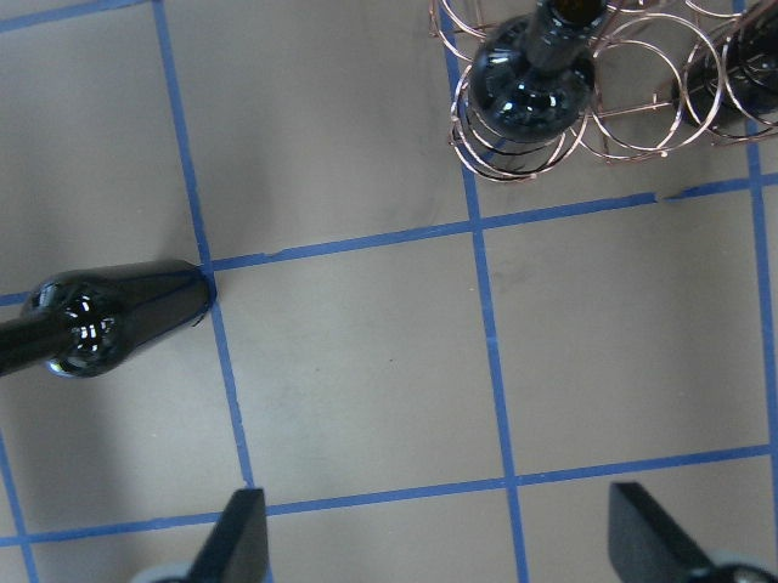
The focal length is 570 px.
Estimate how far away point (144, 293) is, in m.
0.398
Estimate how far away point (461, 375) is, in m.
0.516
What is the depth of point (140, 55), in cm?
49.2
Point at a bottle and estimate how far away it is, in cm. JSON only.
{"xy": [82, 322], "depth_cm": 34.6}
